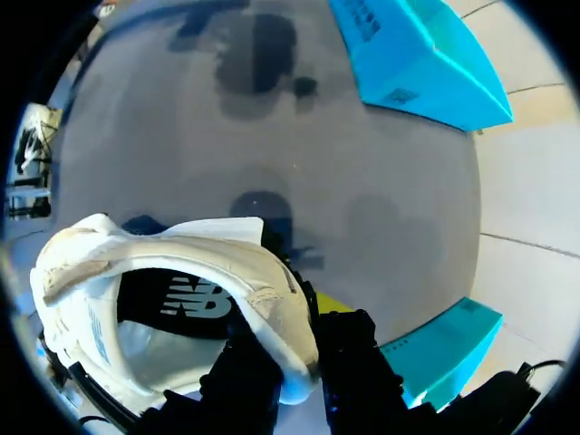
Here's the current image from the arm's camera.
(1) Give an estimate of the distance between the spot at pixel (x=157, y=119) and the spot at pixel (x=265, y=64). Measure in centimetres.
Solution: It comes to 15.9 cm.
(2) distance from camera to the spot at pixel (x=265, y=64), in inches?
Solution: Its depth is about 7.3 in.
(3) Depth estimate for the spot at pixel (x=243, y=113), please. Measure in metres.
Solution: Looks like 0.191 m.
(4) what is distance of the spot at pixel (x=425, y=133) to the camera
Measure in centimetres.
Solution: About 24.6 cm.
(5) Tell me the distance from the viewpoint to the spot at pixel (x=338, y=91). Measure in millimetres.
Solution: It's 210 mm away.
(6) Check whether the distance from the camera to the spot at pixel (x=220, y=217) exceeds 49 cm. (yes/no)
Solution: No
